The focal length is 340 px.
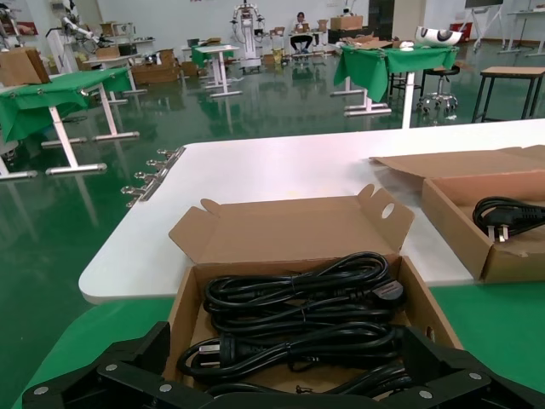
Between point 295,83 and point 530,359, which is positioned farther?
point 295,83

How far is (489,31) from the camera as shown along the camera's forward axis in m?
5.186

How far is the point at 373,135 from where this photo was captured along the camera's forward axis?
0.813 metres

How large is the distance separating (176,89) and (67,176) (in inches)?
129.04

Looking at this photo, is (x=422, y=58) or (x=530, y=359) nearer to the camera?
(x=530, y=359)

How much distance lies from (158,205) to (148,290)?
21.9 centimetres

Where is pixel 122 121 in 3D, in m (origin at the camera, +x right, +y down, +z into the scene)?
(-1.877, -1.028, 4.214)

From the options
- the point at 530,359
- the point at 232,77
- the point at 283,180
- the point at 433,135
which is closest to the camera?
the point at 530,359

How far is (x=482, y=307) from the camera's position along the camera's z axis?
0.343 m

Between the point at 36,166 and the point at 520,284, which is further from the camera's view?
the point at 36,166

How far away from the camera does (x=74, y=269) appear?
1692 mm

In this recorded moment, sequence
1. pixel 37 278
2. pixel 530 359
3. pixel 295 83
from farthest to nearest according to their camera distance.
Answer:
1. pixel 295 83
2. pixel 37 278
3. pixel 530 359

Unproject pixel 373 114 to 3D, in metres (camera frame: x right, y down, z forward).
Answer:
(1.079, -0.919, 3.485)

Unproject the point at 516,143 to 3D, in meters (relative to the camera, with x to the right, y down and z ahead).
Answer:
(0.521, -0.125, 0.699)

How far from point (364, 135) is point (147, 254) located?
1.914ft

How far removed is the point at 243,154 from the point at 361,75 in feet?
7.520

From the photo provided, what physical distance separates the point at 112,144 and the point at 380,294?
3625 millimetres

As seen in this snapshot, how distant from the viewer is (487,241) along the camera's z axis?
352 mm

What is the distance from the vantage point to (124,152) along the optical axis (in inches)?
125.42

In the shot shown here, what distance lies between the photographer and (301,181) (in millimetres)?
623

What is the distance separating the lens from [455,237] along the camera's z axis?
1.357 feet

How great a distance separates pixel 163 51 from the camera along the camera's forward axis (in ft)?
18.934

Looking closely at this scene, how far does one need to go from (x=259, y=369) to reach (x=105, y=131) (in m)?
4.069
